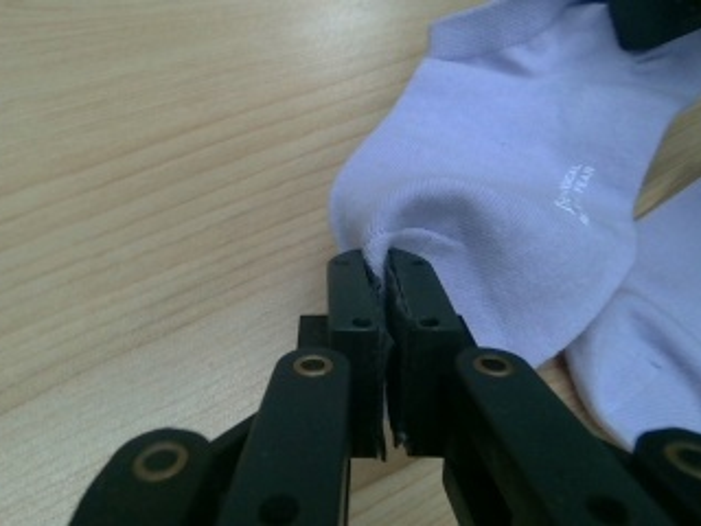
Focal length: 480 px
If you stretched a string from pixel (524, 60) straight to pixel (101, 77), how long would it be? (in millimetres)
169 millimeters
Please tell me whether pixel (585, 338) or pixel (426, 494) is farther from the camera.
Pixel (585, 338)
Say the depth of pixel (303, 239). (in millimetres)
169 millimeters
